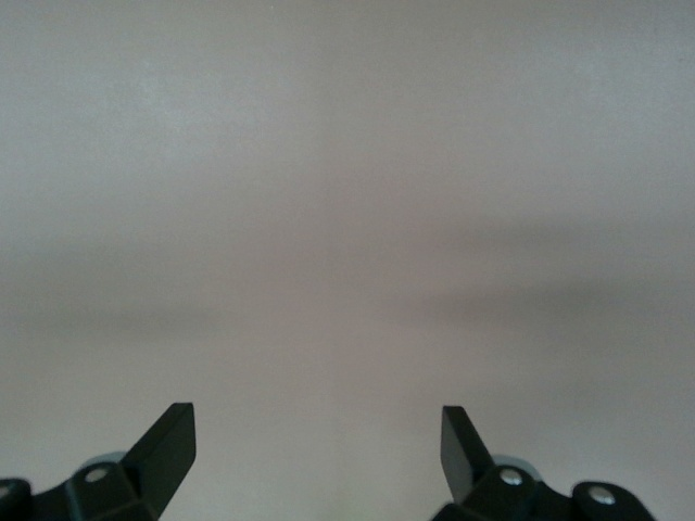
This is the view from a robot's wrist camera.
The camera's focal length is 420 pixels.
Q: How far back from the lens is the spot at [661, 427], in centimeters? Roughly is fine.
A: 54
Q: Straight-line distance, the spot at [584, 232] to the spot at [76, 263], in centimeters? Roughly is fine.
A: 62
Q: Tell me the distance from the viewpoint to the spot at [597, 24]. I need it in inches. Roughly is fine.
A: 17
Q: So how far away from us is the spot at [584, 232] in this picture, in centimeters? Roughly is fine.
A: 48
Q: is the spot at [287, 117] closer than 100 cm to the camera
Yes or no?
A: Yes
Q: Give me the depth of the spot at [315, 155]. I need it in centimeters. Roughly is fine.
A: 47
